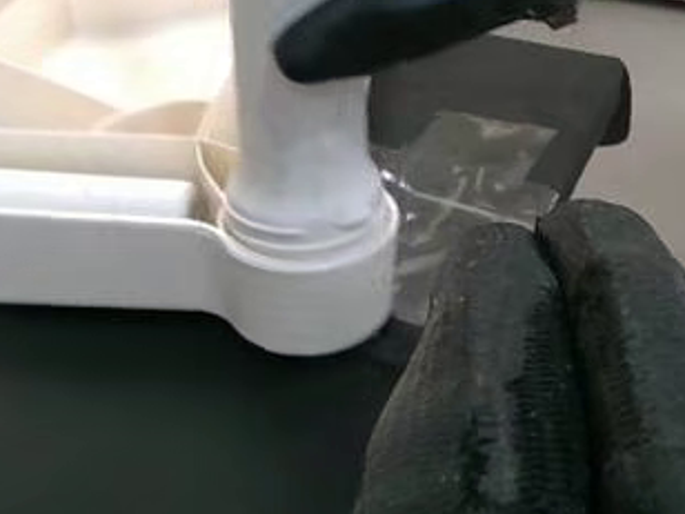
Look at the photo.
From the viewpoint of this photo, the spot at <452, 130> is 47.9 cm away.
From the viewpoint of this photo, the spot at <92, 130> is 37.2 cm away.
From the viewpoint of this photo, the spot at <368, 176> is 30.7 cm away.
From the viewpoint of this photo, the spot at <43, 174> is 34.1 cm away.
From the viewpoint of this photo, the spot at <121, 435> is 30.4 cm away.
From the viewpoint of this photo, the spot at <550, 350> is 7.1 cm away.
